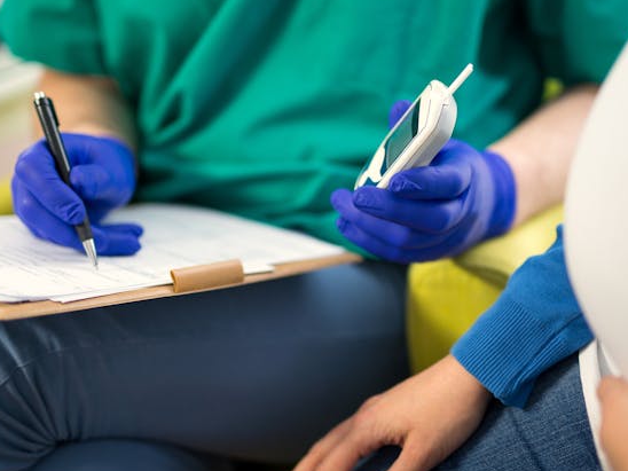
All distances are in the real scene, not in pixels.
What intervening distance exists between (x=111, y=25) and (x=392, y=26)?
11.5 inches

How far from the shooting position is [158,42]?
3.02 feet

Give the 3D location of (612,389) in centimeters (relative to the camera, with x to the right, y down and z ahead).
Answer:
(16, 8, 49)

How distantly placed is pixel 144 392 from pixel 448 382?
0.87ft

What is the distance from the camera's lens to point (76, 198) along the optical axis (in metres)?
0.75

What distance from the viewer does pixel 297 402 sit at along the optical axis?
81 centimetres

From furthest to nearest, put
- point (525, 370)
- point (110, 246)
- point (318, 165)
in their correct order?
point (318, 165)
point (110, 246)
point (525, 370)

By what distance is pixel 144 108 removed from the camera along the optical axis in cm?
100

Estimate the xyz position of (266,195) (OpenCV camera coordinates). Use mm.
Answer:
(-49, -41, 930)

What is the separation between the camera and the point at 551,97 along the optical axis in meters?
0.97

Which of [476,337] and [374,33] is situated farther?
[374,33]

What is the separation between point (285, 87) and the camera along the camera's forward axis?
2.97ft

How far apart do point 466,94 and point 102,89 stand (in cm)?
42

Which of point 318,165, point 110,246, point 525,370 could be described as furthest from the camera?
point 318,165

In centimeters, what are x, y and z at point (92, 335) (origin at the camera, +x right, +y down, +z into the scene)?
(-18, 8, 75)

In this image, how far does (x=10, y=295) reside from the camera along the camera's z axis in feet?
1.97

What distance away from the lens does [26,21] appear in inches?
37.7

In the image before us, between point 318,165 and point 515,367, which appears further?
point 318,165

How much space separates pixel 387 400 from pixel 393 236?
134mm

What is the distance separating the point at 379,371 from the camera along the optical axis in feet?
2.80

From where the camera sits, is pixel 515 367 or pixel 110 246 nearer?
pixel 515 367

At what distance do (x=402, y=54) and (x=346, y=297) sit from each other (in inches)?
9.6

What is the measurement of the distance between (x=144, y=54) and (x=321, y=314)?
350mm
